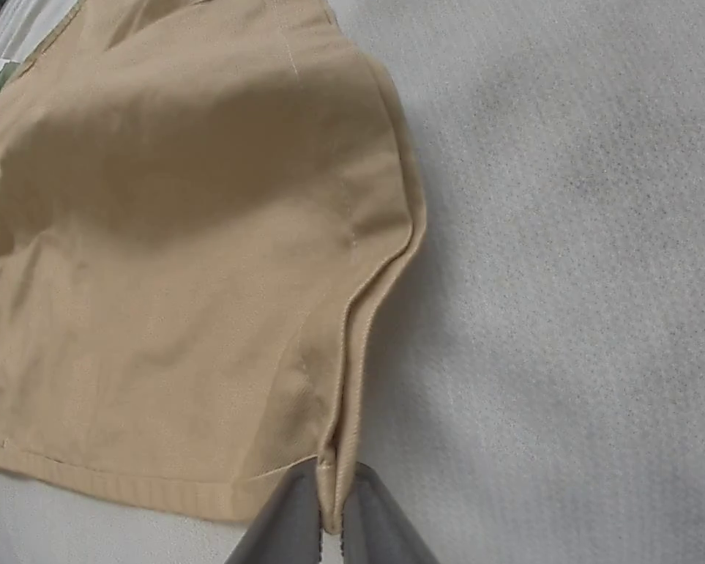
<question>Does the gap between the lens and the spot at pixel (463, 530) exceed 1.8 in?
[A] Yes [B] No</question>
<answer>A</answer>
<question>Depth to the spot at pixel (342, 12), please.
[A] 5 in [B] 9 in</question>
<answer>A</answer>
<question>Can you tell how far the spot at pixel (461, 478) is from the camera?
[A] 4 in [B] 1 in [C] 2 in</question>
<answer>A</answer>
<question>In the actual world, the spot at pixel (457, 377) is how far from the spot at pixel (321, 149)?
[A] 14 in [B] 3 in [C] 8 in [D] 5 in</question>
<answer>B</answer>
